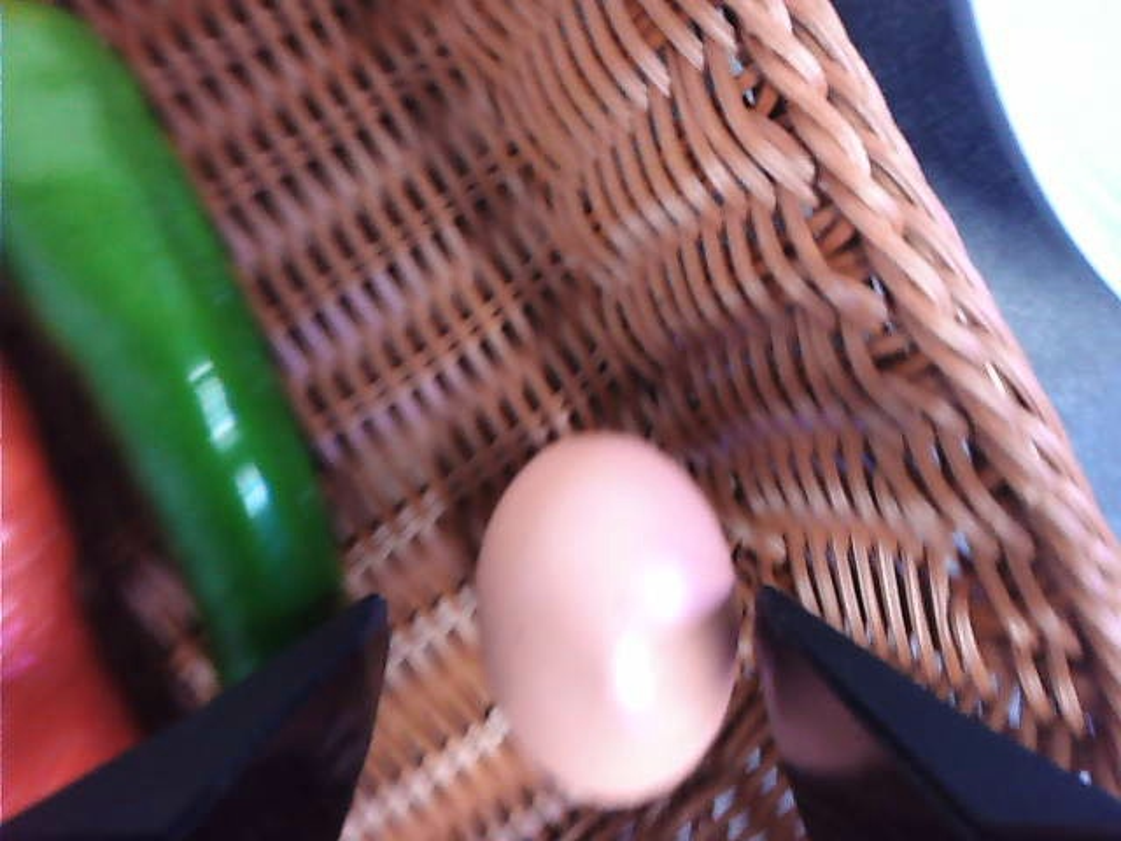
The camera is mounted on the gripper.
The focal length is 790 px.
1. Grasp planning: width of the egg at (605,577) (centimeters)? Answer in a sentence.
A gripper closing on the egg at (605,577) needs an opening of about 4.3 cm.
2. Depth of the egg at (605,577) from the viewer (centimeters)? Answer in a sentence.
The estimated depth of the egg at (605,577) from the camera is 12.2 cm.
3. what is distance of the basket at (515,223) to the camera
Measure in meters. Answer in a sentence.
The range from the camera to the basket at (515,223) is 0.154 m.
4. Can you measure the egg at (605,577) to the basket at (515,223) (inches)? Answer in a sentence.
A string stretched from the egg at (605,577) to the basket at (515,223) would measure 2.8 in.
